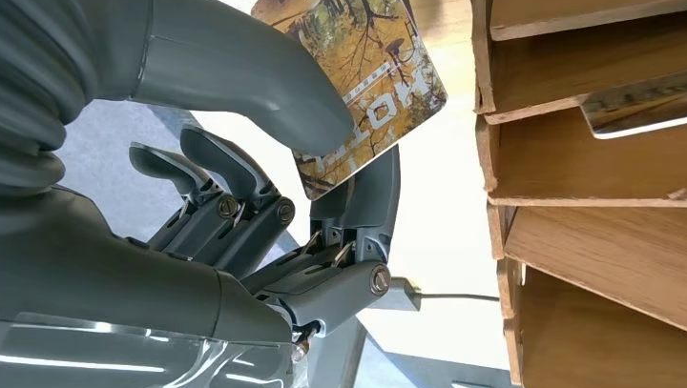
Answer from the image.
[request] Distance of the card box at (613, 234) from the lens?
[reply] Estimated at 14.4 centimeters.
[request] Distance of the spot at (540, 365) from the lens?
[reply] Estimated at 16.2 centimeters.
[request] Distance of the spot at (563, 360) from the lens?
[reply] Estimated at 16.1 centimeters.
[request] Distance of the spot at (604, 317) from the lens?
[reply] Estimated at 16.7 centimeters.
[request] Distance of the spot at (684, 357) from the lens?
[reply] Estimated at 14.9 centimeters.
